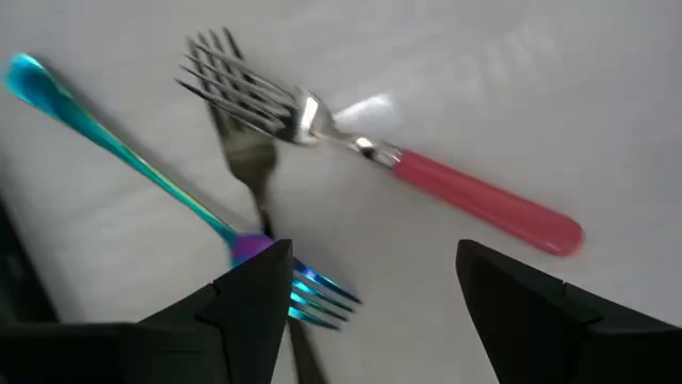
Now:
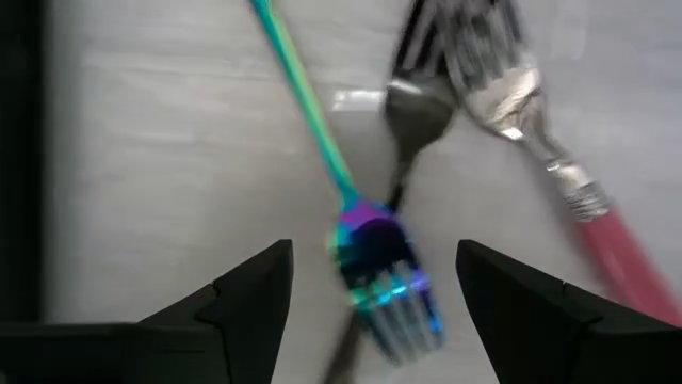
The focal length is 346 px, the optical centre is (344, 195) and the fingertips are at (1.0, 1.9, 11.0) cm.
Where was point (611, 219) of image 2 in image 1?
[410, 157]
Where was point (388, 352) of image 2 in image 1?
[329, 327]
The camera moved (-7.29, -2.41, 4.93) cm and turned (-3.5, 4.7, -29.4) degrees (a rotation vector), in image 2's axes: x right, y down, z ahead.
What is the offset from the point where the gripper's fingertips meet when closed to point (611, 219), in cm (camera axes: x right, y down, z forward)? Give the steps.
Match in image 1: (410, 157)
Lens distortion: small
With the camera's turn undone = (410, 157) rotated by (3.5, -4.7, 29.4) degrees = (398, 167)
Shift in x = 398 - 611 = -213 px
Pixels from centre = 398 - 344 = 54 px
Depth = (focal length * move right - pixels from centre * move ahead) / shift = (346 * (-7.29) - 54 * 4.93) / (-213) = (-2522.34 - 266.22) / (-213) = -2788.56 / (-213) = 13.1 cm
Right of the camera ~ 10.3 cm
Down from the camera ~ 0.9 cm
From the fingertips = (right, down, depth) - fingertips = (10.3, 0.9, 13.1) - (1.0, 1.9, 11.0) = (9.3, -1.0, 2.1) cm
Between the fingers? no
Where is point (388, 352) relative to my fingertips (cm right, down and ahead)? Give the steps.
Match in image 1: (329, 327)
Lens distortion: small
With the camera's turn undone = (329, 327) rotated by (3.5, -4.7, 29.4) degrees = (245, 275)
Shift in x = 245 - 388 = -143 px
Pixels from centre = 245 - 344 = -99 px
Depth = (focal length * move right - pixels from centre * move ahead) / shift = (346 * (-7.29) - (-99) * 4.93) / (-143) = (-2522.34 - (-488.07)) / (-143) = -2034.27 / (-143) = 14.2 cm
Right of the camera = (x - centre x) * depth / focal length = (388 - 344) * 14.2 / 346 = 1.8 cm
Down from the camera = (y - centre y) * depth / focal length = (352 - 195) * 14.2 / 346 = 6.4 cm
From the fingertips = (right, down, depth) - fingertips = (1.8, 6.4, 14.2) - (1.0, 1.9, 11.0) = (0.8, 4.5, 3.2) cm
Between the fingers? no
